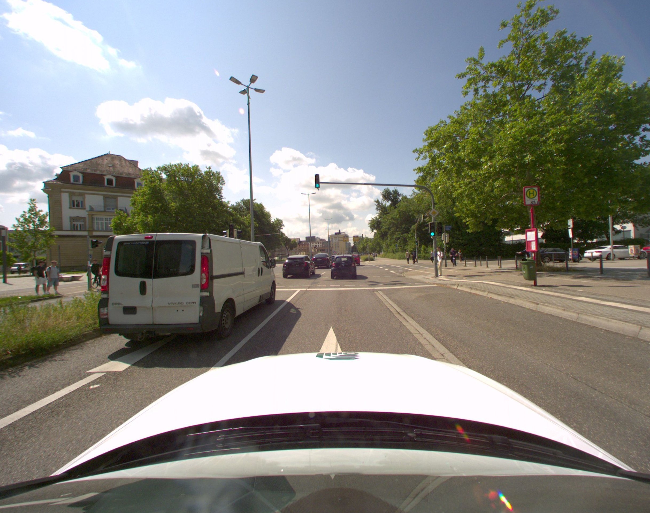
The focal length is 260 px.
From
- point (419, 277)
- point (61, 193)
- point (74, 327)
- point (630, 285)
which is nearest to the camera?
point (74, 327)

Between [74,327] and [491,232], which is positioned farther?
[491,232]

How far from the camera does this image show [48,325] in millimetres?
4653

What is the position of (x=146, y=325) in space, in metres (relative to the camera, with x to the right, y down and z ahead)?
(-2.65, 1.01, 3.97)

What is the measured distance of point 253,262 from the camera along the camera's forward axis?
21.4 feet

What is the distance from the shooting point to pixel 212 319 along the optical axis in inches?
172

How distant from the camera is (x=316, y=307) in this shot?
758 centimetres

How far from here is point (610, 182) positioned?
10.8 m

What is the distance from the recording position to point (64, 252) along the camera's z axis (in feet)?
143

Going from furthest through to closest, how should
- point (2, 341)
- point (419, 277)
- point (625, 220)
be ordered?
1. point (625, 220)
2. point (419, 277)
3. point (2, 341)

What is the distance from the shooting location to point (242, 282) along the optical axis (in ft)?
18.9

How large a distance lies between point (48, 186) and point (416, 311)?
70.1 meters

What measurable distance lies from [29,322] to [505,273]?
16988 millimetres

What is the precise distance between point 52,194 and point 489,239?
248ft

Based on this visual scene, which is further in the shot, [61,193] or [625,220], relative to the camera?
[61,193]

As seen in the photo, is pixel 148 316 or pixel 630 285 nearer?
pixel 148 316

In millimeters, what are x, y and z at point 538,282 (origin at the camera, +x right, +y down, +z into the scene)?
(7503, 901, 8834)

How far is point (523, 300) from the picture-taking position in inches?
252

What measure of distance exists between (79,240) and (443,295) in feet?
188

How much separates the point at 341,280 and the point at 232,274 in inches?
425

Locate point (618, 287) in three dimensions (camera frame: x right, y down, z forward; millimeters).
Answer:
(8156, 854, 6915)

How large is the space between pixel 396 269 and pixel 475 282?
1402 centimetres

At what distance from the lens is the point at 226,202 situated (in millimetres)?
50600
